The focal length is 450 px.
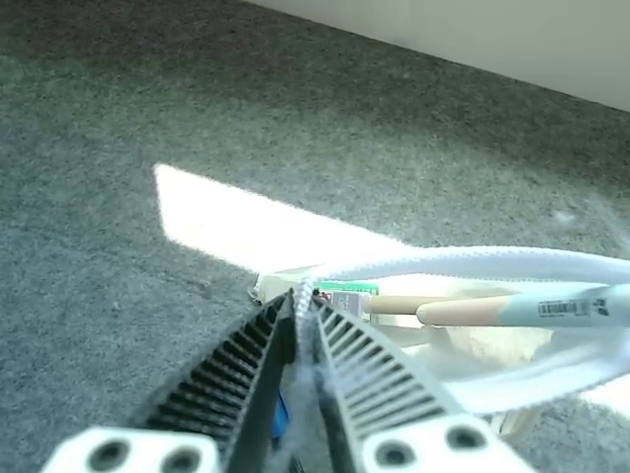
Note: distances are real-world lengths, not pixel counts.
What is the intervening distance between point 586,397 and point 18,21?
56.7 cm

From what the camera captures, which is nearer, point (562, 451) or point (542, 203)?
point (562, 451)

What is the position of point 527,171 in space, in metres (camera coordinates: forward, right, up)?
(0.383, 0.181, 0.055)

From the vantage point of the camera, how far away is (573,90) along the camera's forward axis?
423mm

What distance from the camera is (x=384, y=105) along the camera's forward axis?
1.328 ft

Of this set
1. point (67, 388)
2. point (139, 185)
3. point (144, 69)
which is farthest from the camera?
point (144, 69)

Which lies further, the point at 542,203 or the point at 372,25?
the point at 372,25

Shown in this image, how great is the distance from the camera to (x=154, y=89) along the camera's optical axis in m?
0.393

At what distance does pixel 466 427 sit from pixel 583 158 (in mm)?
396

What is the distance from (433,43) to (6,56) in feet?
1.277

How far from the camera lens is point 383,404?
81mm

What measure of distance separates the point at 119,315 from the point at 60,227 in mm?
84

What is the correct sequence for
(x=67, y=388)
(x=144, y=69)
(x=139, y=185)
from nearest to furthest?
(x=67, y=388) < (x=139, y=185) < (x=144, y=69)

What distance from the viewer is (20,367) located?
0.283 meters

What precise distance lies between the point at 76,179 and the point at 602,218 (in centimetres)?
42.1

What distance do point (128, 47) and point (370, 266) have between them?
1.268 feet

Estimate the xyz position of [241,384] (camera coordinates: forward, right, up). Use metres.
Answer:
(0.092, -0.015, -0.030)

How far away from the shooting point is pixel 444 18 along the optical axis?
404 mm

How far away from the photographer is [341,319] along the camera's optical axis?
0.110 metres

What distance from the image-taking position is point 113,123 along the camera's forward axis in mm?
373

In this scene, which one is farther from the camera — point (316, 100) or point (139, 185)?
point (316, 100)

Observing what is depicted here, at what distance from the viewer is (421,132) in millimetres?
394

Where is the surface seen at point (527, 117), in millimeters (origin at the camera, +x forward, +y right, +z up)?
(410, 194, 109)
